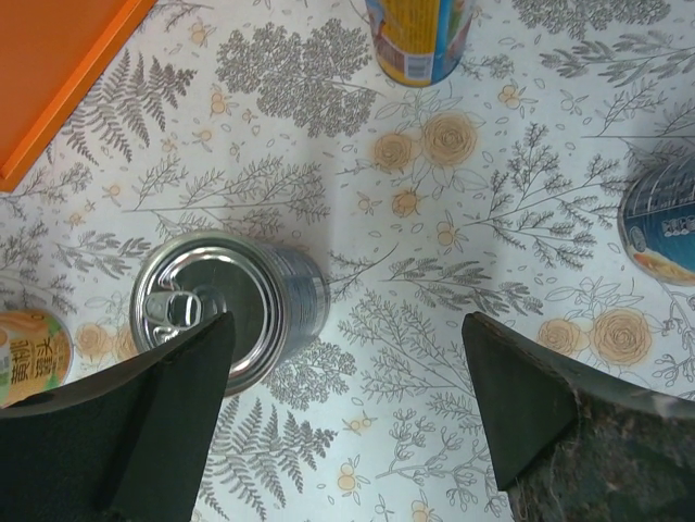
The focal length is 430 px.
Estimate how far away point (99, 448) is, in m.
0.068
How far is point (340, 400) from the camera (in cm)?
31.4
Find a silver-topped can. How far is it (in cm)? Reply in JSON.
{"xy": [206, 274], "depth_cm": 21.6}
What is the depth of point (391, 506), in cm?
30.7
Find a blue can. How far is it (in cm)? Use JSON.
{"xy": [657, 209], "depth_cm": 24.3}
